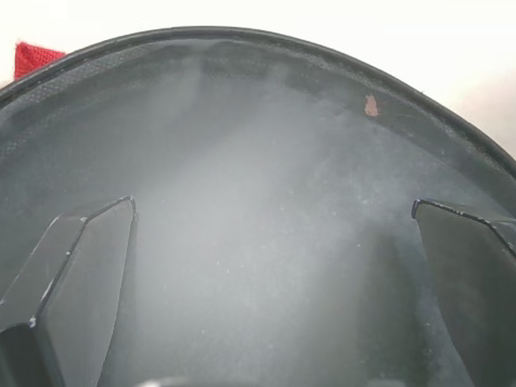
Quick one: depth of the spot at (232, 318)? It's 101 millimeters away.
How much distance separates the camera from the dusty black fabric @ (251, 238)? Approximately 109 millimeters.
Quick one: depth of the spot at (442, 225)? It's 97 millimeters away.
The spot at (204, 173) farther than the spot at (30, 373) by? I'd say 57 millimeters.
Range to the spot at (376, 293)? It's about 108 millimeters away.
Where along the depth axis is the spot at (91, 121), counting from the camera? Looks like 116 millimeters.
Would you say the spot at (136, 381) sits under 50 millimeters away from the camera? no
